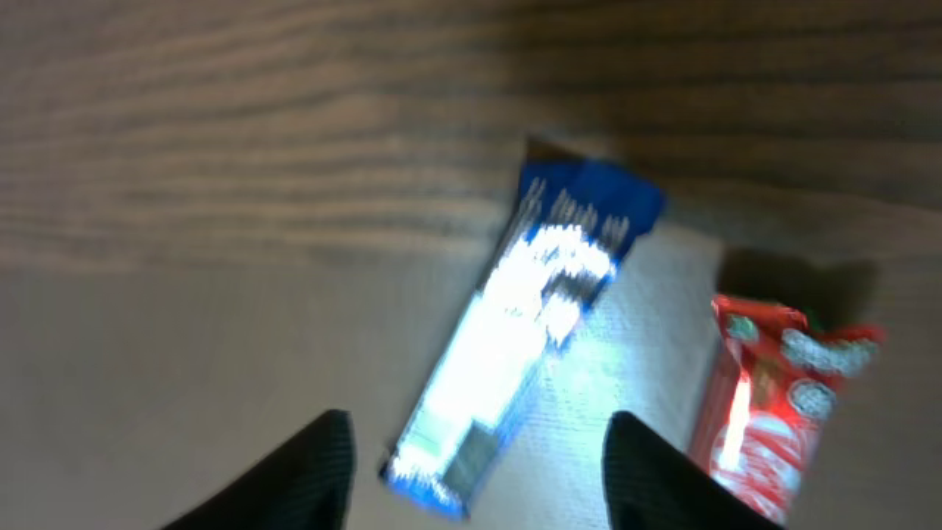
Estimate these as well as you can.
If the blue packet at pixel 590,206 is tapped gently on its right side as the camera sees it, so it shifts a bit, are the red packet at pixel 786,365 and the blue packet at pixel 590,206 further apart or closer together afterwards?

Further apart.

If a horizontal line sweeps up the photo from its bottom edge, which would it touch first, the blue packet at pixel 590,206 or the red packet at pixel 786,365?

The red packet.

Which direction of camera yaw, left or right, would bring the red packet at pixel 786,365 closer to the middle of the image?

Right.

